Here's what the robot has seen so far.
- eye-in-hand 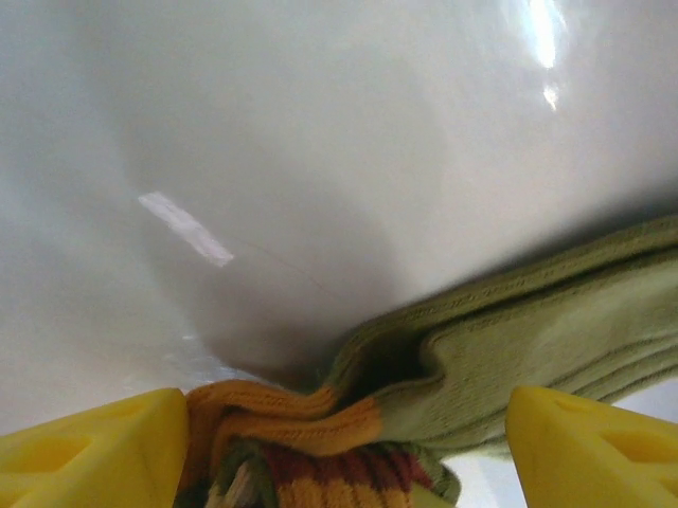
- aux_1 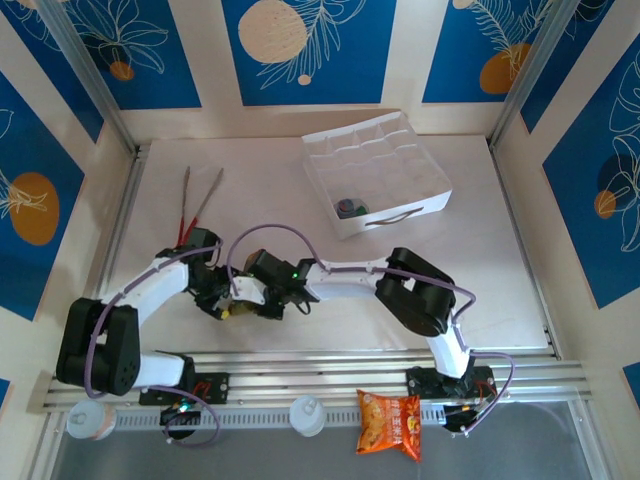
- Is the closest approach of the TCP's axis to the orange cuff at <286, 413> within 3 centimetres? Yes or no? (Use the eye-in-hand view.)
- Yes
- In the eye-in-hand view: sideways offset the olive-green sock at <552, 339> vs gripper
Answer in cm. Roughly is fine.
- 6 centimetres right
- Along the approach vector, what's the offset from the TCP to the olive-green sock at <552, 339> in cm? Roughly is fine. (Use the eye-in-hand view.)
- ~3 centimetres
